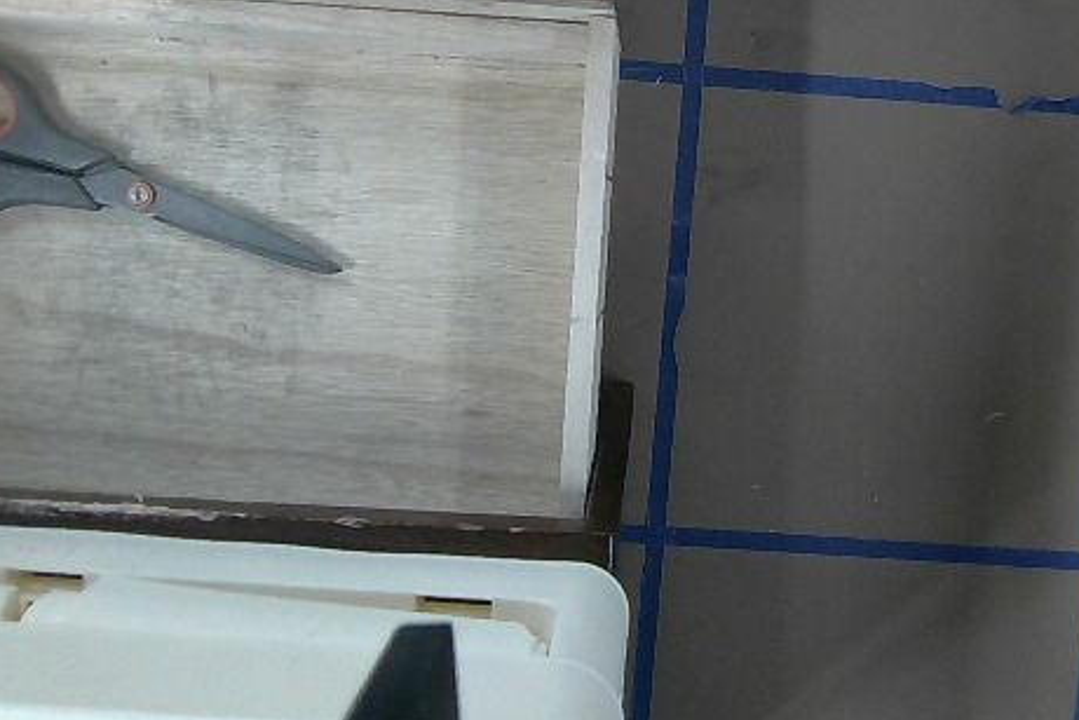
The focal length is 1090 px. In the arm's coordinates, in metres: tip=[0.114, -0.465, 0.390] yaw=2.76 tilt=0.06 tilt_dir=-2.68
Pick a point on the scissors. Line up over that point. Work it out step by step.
Scissors: at (8, 158)
Spot straight below the gripper: (702, 311)
Gap right in the image ≈ -0.265 m
Gap up in the image ≈ 0.081 m
Image right, in the arm's axes = (cos(yaw), sin(yaw)) = (cos(2.76), sin(2.76)) = (-0.928, 0.372)
Image up, in the arm's axes = (-sin(yaw), cos(yaw)) = (-0.372, -0.928)
Move = gap right · image right + gap up · image up = -0.265 · (-0.928, 0.372) + 0.081 · (-0.372, -0.928) = (0.216, -0.174) m
Target = tip + move = (0.114, -0.465) + (0.216, -0.174) = (0.330, -0.639) m
Length of the move = √(0.216² + (-0.174)²) = 0.277 m
Lined up already (within 0.02 m)? 0.277 ≥ 0.02, so no
